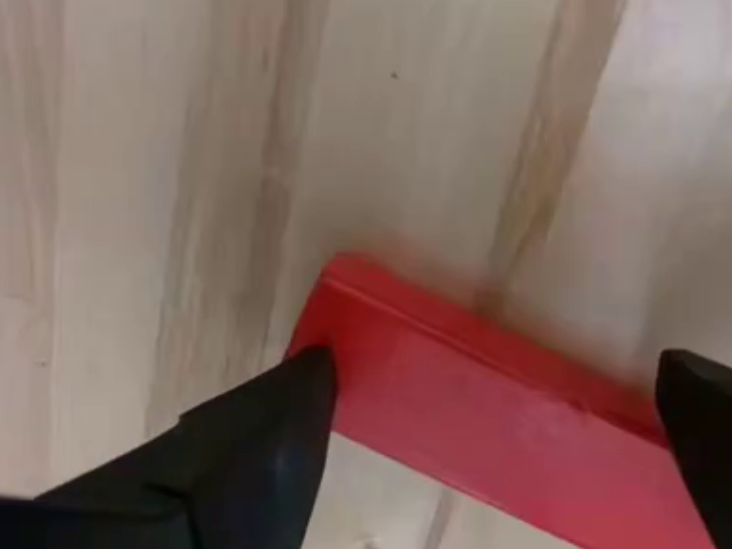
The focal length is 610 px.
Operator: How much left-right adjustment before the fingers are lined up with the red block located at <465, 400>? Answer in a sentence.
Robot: It's 7 mm to the left.
